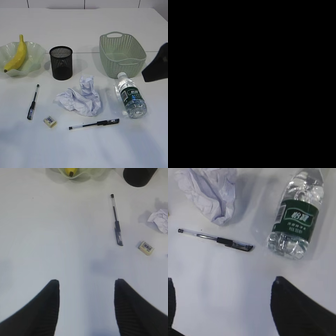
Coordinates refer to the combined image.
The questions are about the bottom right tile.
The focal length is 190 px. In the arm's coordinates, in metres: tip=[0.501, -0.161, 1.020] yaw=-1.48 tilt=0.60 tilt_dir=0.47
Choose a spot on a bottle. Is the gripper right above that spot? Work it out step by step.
Bottle: pixel (298, 217)
Where the gripper would land: (250, 271)
Gap right in the image ≈ 0.076 m
Gap up in the image ≈ 0.080 m
Image right, in the arm's axes = (cos(yaw), sin(yaw)) = (cos(-1.48), sin(-1.48)) = (0.091, -0.996)
Image up, in the arm's axes = (-sin(yaw), cos(yaw)) = (0.996, 0.091)
Move = gap right × image right + gap up × image up = 0.076 × (0.091, -0.996) + 0.080 × (0.996, 0.091) = (0.087, -0.068) m
Target = tip + move = (0.501, -0.161) + (0.087, -0.068) = (0.588, -0.229) m
Length of the move = √(0.087² + (-0.068)²) = 0.110 m
Lined up (within 0.02 m)? 0.110 ≥ 0.02, so no
